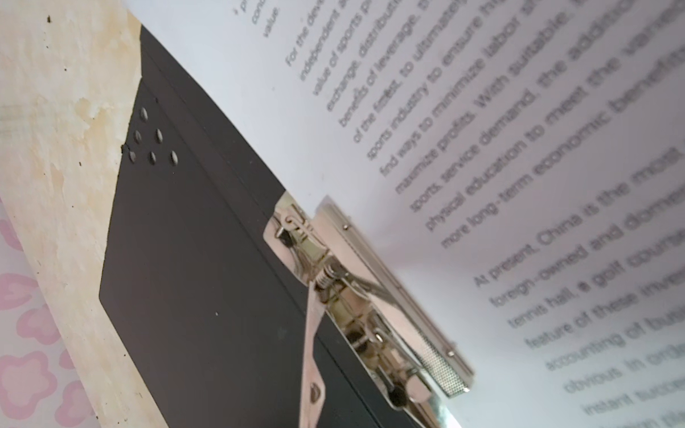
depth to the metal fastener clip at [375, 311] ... 127 mm
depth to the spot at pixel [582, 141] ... 87 mm
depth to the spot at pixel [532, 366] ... 104 mm
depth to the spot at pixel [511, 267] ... 101 mm
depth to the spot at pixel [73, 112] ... 257 mm
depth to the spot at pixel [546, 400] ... 105 mm
